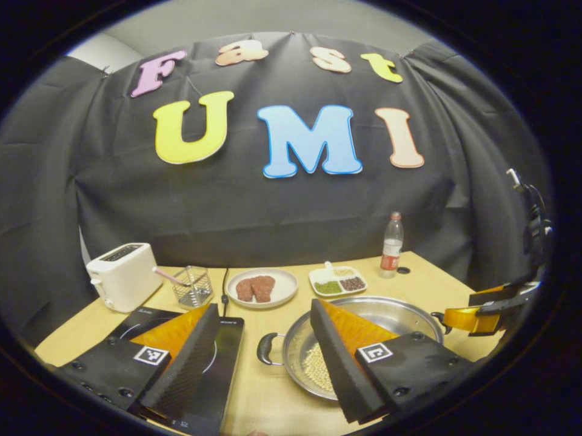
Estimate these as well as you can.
closest to cam between pixel (x=127, y=100) and the pot at (x=387, y=312)?
Answer:
pot at (x=387, y=312)
Compare the cooktop at (x=231, y=363) with the white toaster at (x=123, y=275): which one is closer to the camera?
Answer:
cooktop
I'm trying to figure out how much farther back pixel (x=396, y=208) is than pixel (x=337, y=343). Any idea, in millimetres? No need to be exact.
Answer:
663
Give me the direct distance from the cooktop at (x=231, y=363) to the white toaster at (x=123, y=275). Answer in millimetres. No need to be exact.
Answer:
398
What depth would a depth sensor at the camera report for pixel (x=233, y=89), in millimetres? No need to be exact.
Answer:
612
Pixel (x=116, y=316) or pixel (x=185, y=211): which one is nearer the camera?
Answer:
pixel (x=116, y=316)
